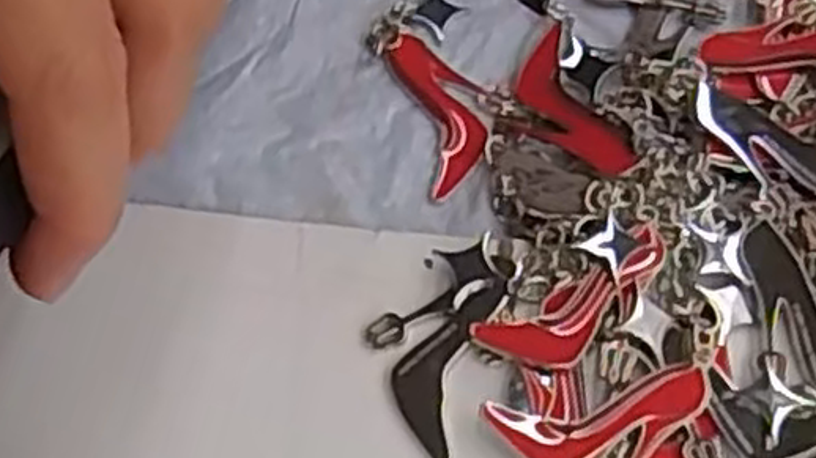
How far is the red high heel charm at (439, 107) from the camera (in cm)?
27.4
